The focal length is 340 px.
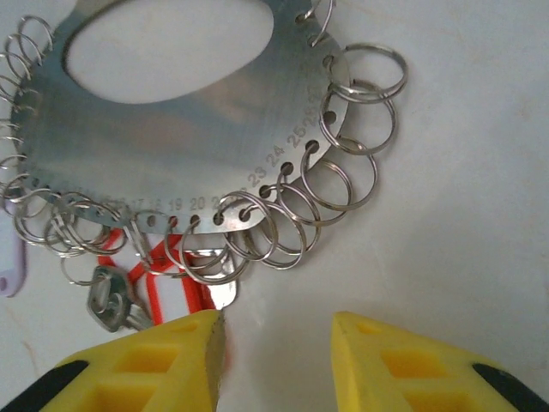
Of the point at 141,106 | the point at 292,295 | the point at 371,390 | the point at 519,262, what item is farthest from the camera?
the point at 141,106

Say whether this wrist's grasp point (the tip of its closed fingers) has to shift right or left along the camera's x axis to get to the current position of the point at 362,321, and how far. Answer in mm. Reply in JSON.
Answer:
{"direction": "right", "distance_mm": 21}

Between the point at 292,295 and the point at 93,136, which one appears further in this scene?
the point at 93,136

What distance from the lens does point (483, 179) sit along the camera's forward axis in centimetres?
8.8

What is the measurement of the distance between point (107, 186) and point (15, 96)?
92mm

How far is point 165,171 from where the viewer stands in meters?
0.124

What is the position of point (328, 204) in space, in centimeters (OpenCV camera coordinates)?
(1.6, 0.0, 9.9)

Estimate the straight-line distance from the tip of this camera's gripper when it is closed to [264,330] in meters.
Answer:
0.014

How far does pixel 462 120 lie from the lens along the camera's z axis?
0.091 metres

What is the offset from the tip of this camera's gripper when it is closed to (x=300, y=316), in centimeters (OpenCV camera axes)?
(0.7, 0.0, 0.8)

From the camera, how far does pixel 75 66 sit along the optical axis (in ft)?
0.526

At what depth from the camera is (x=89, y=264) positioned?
14.1 cm

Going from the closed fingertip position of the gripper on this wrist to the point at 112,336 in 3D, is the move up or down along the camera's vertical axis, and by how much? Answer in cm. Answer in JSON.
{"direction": "down", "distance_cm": 1.8}

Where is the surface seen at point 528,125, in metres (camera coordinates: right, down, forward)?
(0.065, -0.020, 0.085)

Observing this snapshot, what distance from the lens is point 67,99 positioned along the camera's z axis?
0.512ft

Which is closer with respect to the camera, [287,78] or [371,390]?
[371,390]

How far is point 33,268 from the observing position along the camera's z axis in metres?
0.156

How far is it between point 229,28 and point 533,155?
10.6cm

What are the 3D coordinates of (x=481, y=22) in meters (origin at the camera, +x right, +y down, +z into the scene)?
(0.058, -0.050, 0.092)

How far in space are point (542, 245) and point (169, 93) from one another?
0.427ft

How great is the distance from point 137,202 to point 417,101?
102 mm

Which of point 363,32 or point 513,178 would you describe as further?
point 363,32

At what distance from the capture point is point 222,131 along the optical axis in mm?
119

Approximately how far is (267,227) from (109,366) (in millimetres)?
58

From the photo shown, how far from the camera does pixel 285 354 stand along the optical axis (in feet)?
0.337

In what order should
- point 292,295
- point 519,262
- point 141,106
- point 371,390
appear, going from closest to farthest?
point 371,390
point 519,262
point 292,295
point 141,106

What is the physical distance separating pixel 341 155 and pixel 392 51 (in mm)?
34
